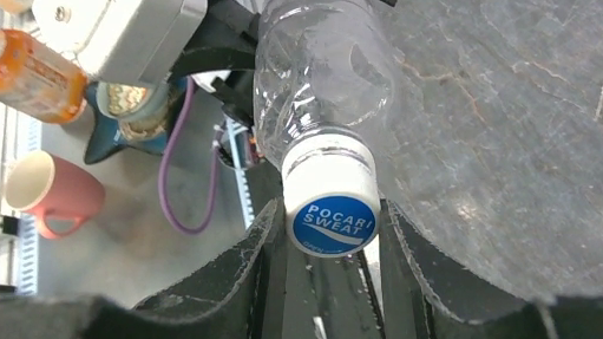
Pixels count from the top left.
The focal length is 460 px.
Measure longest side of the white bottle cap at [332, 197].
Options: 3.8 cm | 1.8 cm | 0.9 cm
3.8 cm
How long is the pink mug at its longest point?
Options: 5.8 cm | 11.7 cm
11.7 cm
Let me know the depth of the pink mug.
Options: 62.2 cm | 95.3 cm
62.2 cm
